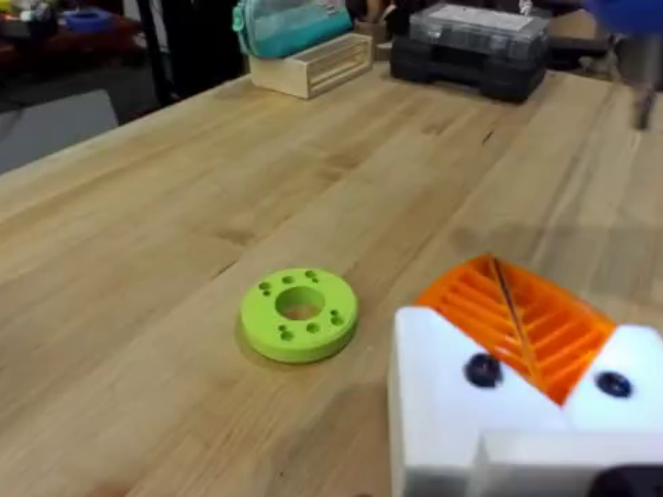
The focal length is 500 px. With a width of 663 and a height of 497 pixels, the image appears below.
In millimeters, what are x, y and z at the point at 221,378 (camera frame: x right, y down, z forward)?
(-76, 91, 356)

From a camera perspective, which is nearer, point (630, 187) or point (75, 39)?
point (630, 187)

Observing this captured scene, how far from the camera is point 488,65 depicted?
2.467ft

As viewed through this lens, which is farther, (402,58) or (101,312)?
(402,58)

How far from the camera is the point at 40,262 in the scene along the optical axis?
462 mm

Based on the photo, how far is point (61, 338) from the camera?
15.36 inches

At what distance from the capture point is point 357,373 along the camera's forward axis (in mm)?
357

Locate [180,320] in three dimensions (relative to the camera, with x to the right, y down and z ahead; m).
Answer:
(-0.117, 0.057, 0.402)

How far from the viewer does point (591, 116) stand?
2.381 feet

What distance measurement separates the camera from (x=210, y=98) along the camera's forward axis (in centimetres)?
77.2

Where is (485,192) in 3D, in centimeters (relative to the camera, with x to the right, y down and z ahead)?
(17.3, -6.3, 55.4)

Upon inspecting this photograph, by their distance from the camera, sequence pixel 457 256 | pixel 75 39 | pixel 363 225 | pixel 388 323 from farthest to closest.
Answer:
pixel 75 39, pixel 363 225, pixel 457 256, pixel 388 323

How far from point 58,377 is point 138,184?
26.5 cm

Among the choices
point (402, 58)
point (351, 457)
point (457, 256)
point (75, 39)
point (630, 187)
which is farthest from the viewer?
point (75, 39)

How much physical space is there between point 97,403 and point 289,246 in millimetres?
205

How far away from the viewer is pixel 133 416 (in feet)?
1.096

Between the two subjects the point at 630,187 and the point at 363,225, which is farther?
the point at 630,187

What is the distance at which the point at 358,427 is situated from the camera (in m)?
0.322

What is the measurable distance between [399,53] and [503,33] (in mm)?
167

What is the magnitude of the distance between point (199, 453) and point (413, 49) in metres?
0.695

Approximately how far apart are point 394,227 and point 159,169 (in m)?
0.288

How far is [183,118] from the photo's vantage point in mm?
715

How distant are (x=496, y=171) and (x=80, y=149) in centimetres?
50.5
